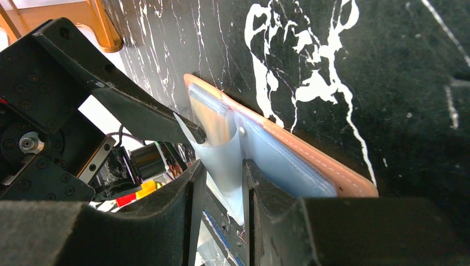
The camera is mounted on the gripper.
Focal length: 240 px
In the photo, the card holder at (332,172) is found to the right of the gripper.
